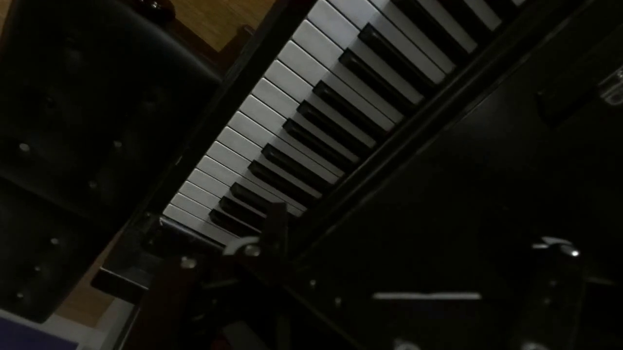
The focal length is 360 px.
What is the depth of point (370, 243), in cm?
39.7
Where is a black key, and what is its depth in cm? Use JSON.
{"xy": [371, 37], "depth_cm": 33.8}
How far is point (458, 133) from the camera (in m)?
0.317
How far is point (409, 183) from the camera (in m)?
0.355
